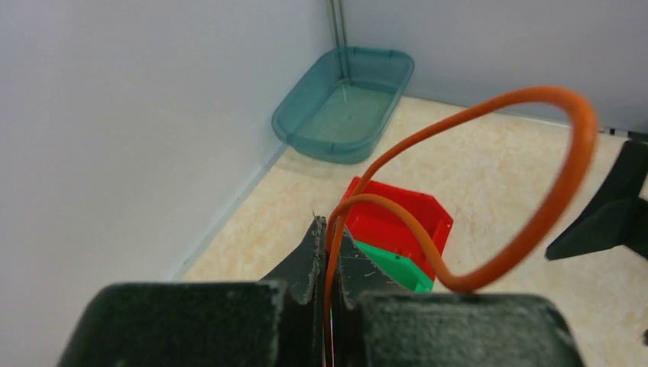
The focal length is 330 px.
distance camera the point at (23, 282)
Use centimetres. Relative to the camera, the point at (23, 282) sits at a depth of 41.5 centimetres.
Range to the point at (176, 241)? Use centimetres. In camera coordinates, the point at (176, 241) has a depth of 61.6 centimetres.
How far does the camera sit from the point at (286, 180)? Use centimetres. From the lens, the point at (286, 180) is about 71.8 centimetres away.
